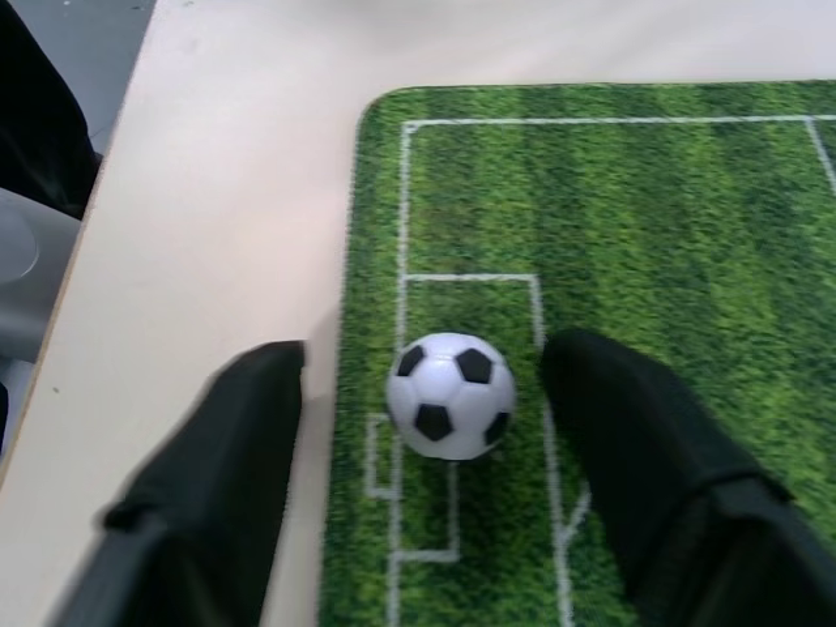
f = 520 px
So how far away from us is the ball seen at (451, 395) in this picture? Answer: Approx. 8.5 centimetres
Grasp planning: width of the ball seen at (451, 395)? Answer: Approx. 2.3 centimetres
